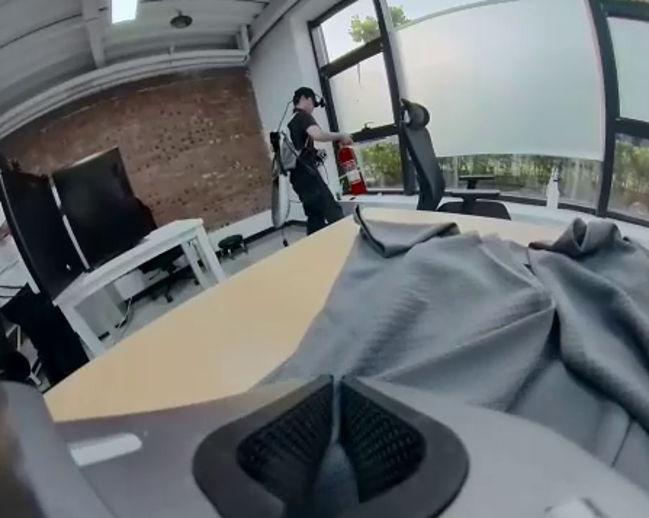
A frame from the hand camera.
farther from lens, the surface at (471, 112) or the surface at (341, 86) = The surface at (341, 86)
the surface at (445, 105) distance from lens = 1.45 meters
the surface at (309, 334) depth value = 0.18 meters
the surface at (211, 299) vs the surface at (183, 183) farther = The surface at (183, 183)
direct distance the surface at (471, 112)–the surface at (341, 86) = 1.38 meters
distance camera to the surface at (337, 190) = 2.57 meters
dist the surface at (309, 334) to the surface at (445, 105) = 2.10 meters
